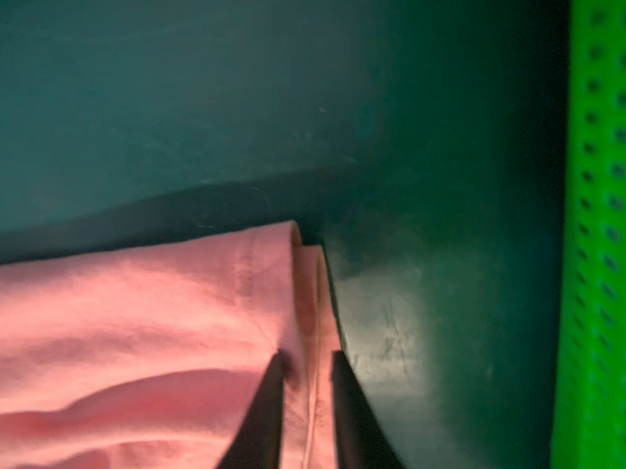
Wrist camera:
The depth of point 399,437 is 0.14 meters.
Point 468,67 is at a depth of 0.09 meters.
The real-world distance between point 399,437 and point 420,315 is approximately 0.07 meters.
Looking through the camera, point 53,452 is about 0.13 meters away.
The real-world distance between point 251,414 and point 468,67 is approximately 0.12 meters.
Between point 420,315 and point 251,414, the one more in the foreground is point 251,414.
Point 201,233 is at a depth of 0.12 meters.
Seen from the camera, point 197,97 lies at a depth of 0.10 meters.
